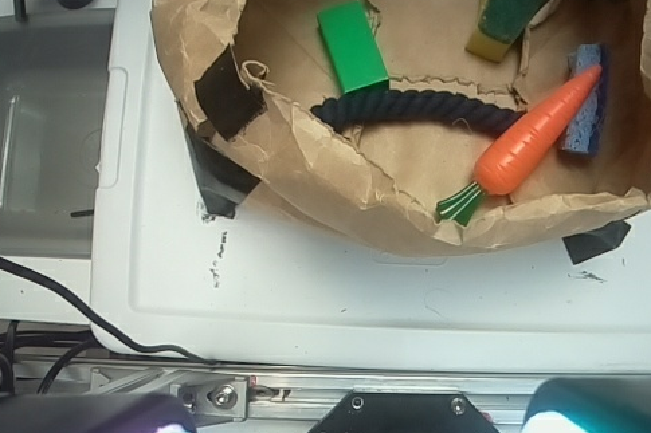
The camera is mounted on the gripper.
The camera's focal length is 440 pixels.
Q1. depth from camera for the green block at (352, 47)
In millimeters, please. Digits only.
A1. 272

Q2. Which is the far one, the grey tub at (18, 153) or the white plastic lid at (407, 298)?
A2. grey tub

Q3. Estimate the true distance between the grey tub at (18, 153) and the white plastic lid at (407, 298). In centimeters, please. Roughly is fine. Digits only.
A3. 36

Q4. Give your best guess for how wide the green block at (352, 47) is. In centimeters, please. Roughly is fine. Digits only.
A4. 3

